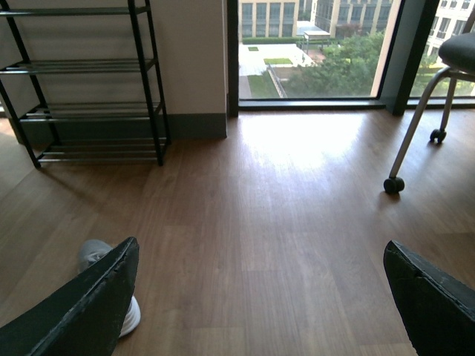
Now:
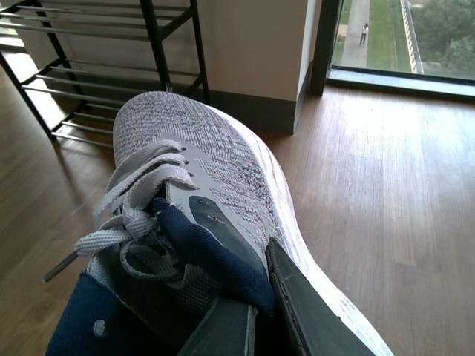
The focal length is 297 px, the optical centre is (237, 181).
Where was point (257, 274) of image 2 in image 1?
on the gripper
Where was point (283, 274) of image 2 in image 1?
on the gripper
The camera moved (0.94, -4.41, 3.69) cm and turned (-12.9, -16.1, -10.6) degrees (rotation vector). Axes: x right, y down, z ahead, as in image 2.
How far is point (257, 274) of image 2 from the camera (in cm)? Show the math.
Same point in image 1: it moves with the camera, so can't triangulate
Estimated depth ≈ 7.3 cm
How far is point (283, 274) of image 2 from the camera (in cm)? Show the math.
Same point in image 1: it moves with the camera, so can't triangulate
Estimated depth ≈ 7.6 cm
